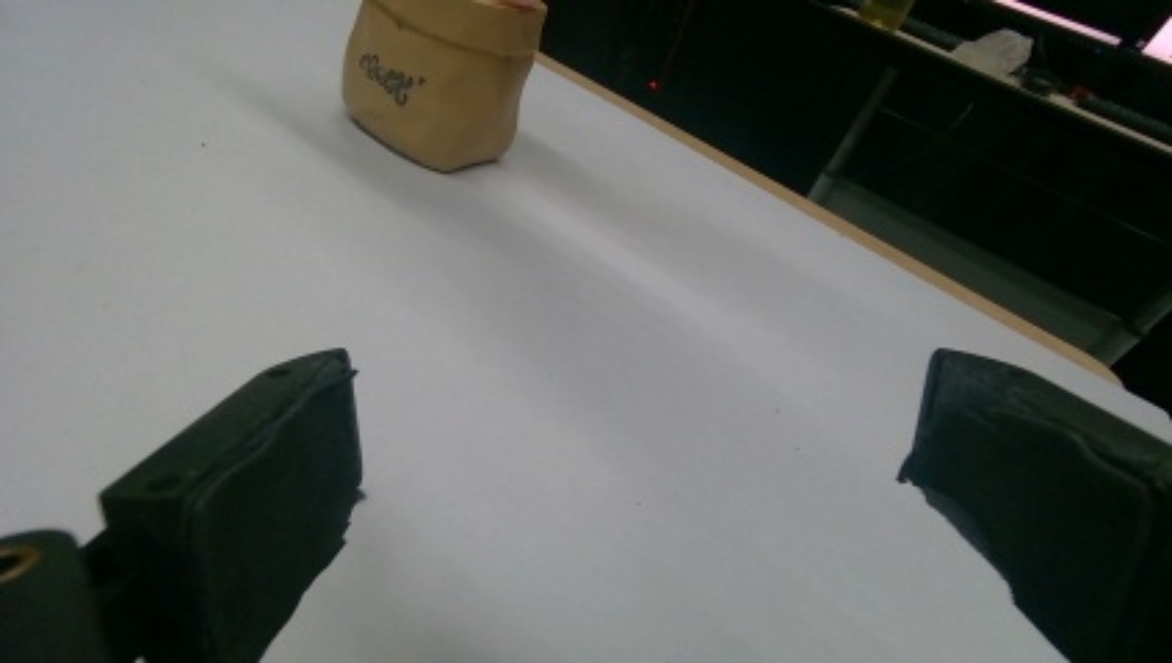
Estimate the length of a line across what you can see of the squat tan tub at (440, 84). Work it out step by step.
Physical span ≈ 8.4 cm
Opposite edges: (344, 87), (523, 87)
Span in pixels = 523 - 344 = 179 px
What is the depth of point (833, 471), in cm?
20.3
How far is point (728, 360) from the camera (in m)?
0.236
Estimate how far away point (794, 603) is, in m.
0.157
